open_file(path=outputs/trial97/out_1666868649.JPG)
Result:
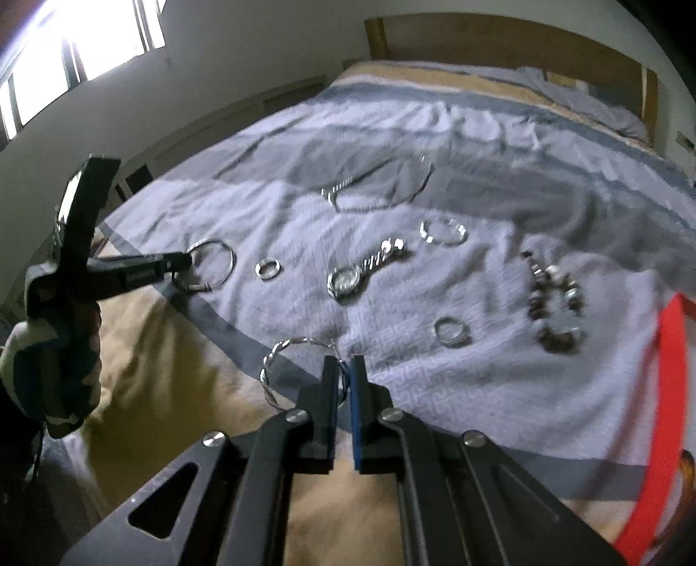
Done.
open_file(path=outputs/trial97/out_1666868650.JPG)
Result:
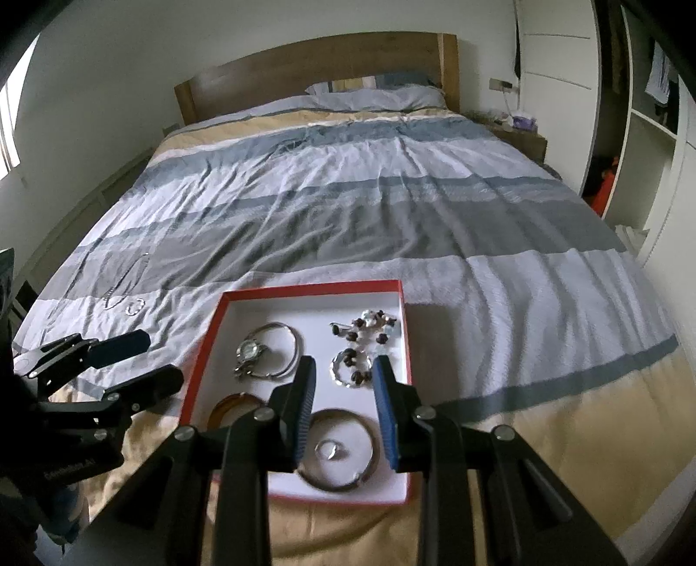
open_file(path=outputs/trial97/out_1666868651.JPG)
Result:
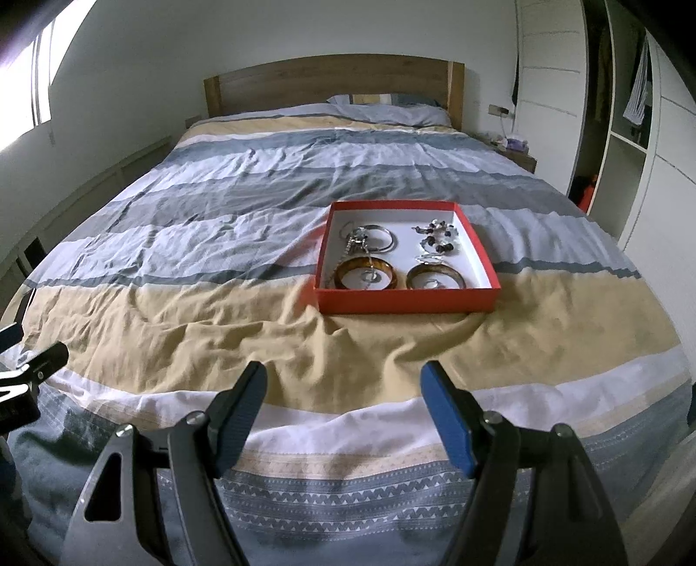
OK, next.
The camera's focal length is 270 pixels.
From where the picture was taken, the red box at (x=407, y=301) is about 10.6 in away.
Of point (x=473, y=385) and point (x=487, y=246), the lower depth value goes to point (x=473, y=385).
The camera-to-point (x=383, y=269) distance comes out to 13.2 in.
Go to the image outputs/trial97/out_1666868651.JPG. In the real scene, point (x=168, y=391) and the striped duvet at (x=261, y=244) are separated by 9.8 in, point to point.
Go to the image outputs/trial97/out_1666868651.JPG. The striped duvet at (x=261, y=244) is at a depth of 15.0 in.
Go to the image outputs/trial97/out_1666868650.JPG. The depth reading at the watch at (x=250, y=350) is 10.7 in.
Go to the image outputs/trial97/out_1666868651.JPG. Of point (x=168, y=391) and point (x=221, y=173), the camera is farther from point (x=221, y=173).
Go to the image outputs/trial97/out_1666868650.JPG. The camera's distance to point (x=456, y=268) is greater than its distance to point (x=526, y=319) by 2.6 in.
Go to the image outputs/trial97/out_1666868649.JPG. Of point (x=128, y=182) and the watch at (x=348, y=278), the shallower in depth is the watch at (x=348, y=278).
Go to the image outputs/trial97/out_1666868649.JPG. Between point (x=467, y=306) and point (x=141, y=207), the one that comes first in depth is point (x=467, y=306).
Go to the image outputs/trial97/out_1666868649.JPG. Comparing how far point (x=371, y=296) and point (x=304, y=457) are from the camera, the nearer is point (x=304, y=457).
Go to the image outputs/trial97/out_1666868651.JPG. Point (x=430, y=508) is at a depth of 4.6 in.
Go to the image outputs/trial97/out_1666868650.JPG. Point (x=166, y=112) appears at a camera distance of 51.1 in.
